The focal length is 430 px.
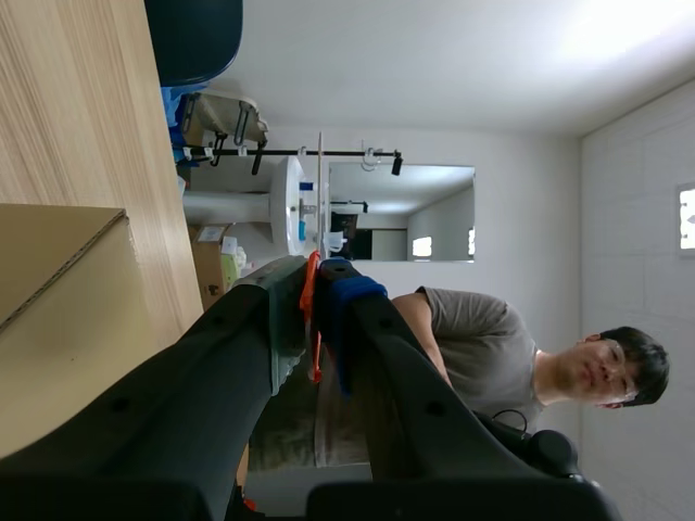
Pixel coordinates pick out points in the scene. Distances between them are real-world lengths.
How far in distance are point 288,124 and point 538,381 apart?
6.432ft

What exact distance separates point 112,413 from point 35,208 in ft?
0.414

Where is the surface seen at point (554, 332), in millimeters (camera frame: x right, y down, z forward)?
(1178, 439, 2487)

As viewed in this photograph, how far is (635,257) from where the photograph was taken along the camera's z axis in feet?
6.776

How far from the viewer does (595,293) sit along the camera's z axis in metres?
2.359

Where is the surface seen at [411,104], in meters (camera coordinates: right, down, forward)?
(0.286, -0.772, 2.135)

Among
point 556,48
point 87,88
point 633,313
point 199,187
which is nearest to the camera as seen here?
point 87,88

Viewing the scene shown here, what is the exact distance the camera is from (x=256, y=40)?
1572 millimetres

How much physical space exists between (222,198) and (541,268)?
1860 millimetres

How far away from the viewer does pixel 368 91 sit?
1989mm

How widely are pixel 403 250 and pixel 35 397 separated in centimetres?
272.9

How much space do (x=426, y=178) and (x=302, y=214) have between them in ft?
2.611

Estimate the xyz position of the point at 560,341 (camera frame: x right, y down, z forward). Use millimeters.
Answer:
(1217, 491, 2486)

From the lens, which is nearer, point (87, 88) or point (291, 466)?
point (87, 88)

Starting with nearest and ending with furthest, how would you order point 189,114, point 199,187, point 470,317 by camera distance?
1. point 470,317
2. point 189,114
3. point 199,187

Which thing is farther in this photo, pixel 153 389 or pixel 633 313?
pixel 633 313

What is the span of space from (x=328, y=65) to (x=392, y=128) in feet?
2.546

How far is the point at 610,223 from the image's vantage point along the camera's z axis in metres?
2.243

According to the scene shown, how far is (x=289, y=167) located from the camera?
2183 mm

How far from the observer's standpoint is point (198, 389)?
71 mm

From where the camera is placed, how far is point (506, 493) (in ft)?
0.142

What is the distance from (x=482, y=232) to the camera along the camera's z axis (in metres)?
2.492

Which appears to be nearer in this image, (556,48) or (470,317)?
(470,317)
